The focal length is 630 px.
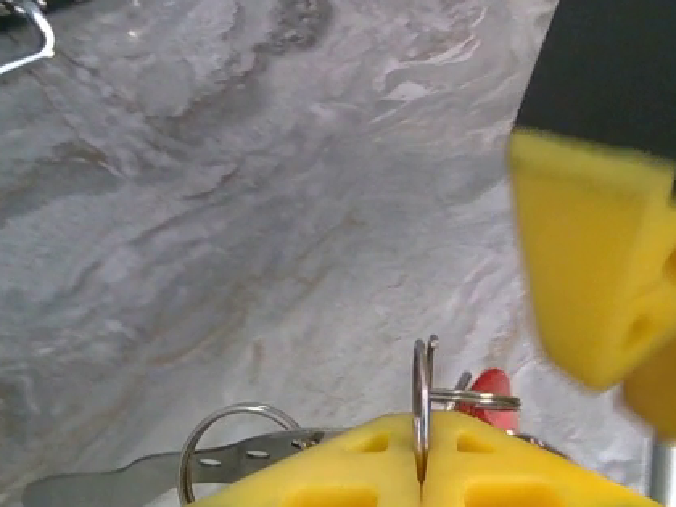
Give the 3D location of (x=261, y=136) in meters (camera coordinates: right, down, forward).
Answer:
(-0.049, -0.077, 0.414)

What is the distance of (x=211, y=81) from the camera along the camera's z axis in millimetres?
442

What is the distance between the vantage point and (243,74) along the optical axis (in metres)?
0.449

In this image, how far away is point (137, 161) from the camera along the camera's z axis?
0.390 meters

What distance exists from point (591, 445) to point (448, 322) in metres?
0.094

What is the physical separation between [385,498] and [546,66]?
0.232ft

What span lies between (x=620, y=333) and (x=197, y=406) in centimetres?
24.8

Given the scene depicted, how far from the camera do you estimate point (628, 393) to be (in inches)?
4.55

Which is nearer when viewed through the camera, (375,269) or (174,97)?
(375,269)

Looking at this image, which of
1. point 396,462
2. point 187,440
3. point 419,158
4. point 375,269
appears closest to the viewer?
point 396,462

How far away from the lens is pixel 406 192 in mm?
396

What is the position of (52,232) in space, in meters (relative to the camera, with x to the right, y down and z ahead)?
(-0.151, -0.012, 0.354)

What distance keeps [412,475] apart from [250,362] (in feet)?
0.825

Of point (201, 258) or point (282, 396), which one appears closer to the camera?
point (282, 396)

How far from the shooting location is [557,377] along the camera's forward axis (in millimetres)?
327

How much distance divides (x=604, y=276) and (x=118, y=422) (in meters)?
0.262

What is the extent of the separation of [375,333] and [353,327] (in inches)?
0.48

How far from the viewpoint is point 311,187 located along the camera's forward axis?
1.281 feet

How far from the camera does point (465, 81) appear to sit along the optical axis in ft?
1.544

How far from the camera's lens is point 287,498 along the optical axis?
72 millimetres

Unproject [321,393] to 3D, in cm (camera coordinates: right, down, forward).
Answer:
(-0.8, 6.7, 31.1)

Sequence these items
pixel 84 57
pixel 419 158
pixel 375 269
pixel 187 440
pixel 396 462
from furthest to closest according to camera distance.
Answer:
pixel 84 57
pixel 419 158
pixel 375 269
pixel 187 440
pixel 396 462

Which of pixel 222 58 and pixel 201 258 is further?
pixel 222 58
